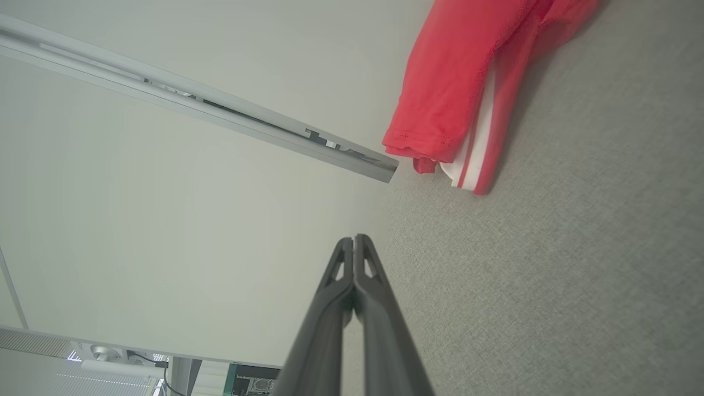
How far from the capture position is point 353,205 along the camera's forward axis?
74.1 cm

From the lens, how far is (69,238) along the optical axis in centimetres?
68.9

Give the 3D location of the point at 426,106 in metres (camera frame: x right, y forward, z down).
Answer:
(0.063, 0.227, -0.096)

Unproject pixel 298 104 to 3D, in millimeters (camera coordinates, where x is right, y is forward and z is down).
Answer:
(-120, 614, -264)

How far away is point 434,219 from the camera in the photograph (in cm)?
25.7

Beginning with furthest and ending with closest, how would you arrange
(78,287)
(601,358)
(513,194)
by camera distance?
(78,287) > (513,194) > (601,358)

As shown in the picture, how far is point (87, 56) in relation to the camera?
527 millimetres

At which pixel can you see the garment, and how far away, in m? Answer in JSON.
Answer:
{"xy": [467, 83], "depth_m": 0.205}

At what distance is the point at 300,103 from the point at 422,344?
0.566m

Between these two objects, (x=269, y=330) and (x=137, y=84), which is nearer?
(x=137, y=84)

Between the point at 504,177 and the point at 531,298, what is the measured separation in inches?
3.49

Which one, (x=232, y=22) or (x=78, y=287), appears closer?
(x=232, y=22)

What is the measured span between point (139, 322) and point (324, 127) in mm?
829

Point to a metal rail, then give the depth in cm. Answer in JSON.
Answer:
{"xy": [193, 104], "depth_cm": 59.5}

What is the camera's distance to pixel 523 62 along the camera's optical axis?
0.187m

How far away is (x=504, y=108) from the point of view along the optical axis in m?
0.205

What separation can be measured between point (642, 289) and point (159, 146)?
793 millimetres

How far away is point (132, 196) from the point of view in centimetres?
66.2

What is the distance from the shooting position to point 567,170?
6.11 inches
